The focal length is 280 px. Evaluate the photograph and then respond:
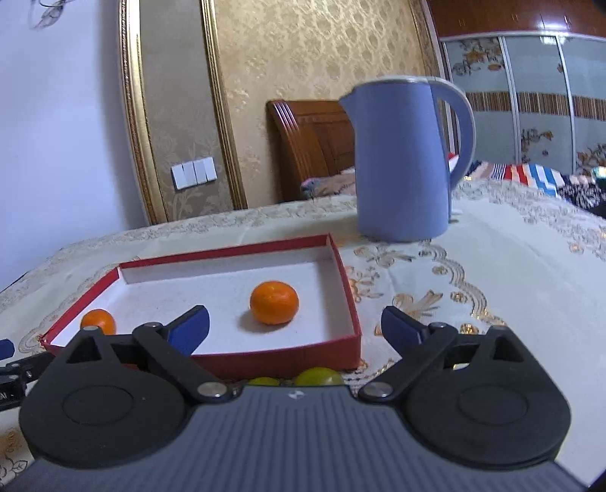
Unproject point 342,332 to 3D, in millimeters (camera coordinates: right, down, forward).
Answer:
(39, 78, 226)

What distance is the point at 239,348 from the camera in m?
0.226

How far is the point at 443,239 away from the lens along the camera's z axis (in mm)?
361

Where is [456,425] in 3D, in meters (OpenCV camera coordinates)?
(0.032, 0.037, 0.040)

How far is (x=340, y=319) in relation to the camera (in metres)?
0.240

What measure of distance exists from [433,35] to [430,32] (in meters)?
0.169

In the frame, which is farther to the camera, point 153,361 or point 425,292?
point 425,292

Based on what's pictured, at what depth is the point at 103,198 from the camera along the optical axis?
34.52 inches

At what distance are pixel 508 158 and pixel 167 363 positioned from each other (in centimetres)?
365.4

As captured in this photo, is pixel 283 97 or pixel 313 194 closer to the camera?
pixel 313 194

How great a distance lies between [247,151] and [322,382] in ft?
3.851

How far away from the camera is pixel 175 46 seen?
84.7 centimetres

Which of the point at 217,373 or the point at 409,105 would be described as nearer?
the point at 217,373

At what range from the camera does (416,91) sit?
0.320 meters

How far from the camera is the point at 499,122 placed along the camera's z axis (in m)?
2.453

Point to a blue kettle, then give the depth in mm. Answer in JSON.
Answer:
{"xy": [403, 161], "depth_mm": 349}

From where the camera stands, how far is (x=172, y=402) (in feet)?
0.160

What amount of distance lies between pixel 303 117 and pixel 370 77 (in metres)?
0.830
